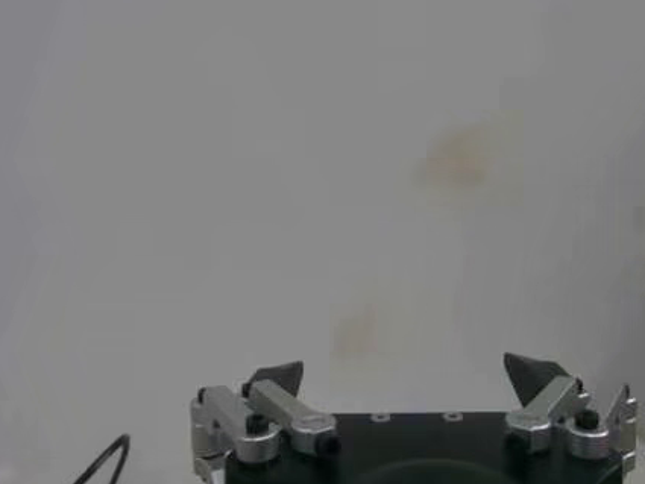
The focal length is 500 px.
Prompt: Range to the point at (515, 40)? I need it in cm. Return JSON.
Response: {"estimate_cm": 57.6}

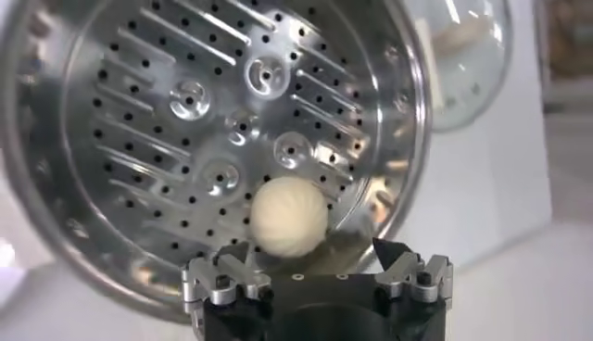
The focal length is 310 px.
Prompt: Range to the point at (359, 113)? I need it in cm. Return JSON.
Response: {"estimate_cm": 31.2}

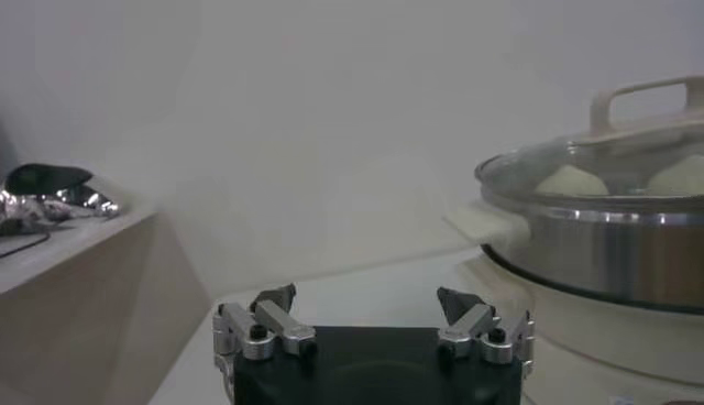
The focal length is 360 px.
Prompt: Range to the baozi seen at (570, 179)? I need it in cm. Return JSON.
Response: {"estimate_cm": 37.7}

